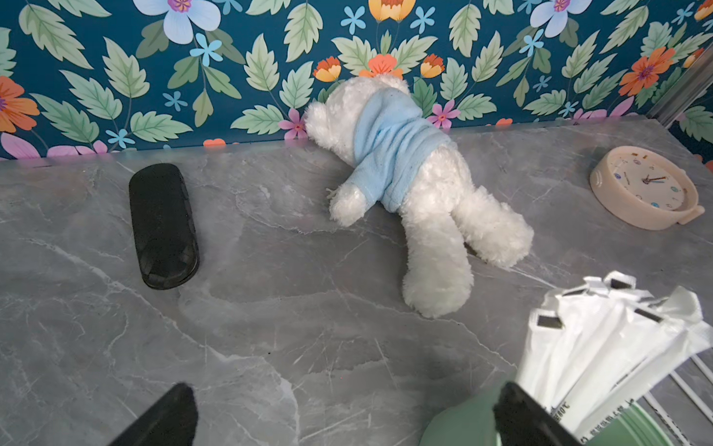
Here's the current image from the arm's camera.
Does the round pinkish clock at [644, 186] appear closer to the camera than point [63, 284] in this picture? Answer yes or no.
no
Does point [521, 177] appear closer to the camera than the black case at [161, 224] in this picture? Answer yes or no.
no
Does point [15, 164] appear closer to the camera than point [163, 326] in this picture? Answer yes or no.
no
Does point [80, 88] appear closer to the camera than point [45, 1] in this picture? Answer yes or no.
no
What's the depth of point [375, 0] in this frame?
39.3 cm
